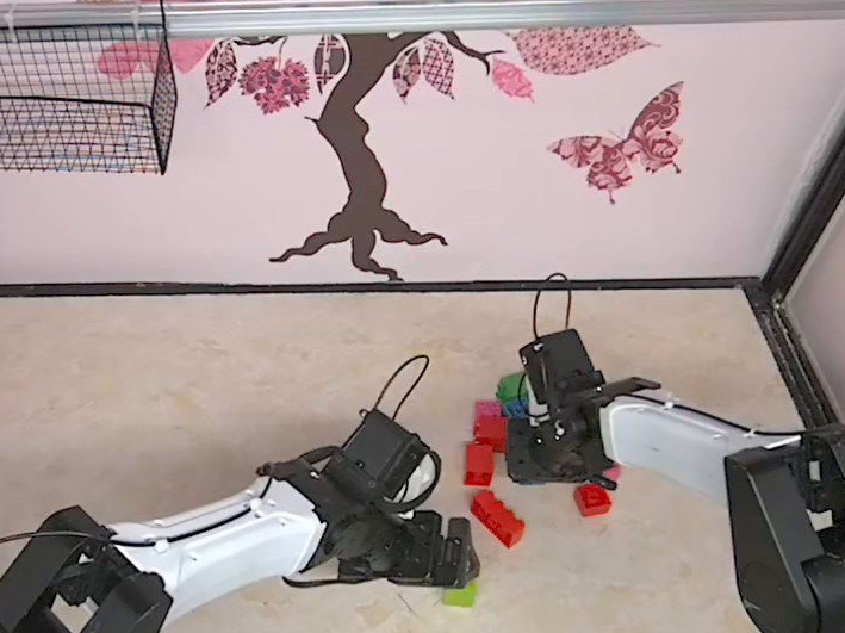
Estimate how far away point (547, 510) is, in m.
1.004
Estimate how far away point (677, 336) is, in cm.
118.4
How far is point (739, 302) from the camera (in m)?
1.241
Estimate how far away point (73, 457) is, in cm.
106.0
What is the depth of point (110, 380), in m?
1.136
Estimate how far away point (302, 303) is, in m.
1.226
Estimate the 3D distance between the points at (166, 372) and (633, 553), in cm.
61.8
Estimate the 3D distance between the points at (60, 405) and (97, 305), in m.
0.187
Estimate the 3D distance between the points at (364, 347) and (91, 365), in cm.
36.6
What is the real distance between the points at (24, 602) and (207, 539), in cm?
11.7
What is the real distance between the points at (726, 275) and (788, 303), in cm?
9.6
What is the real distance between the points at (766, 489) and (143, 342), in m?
0.848
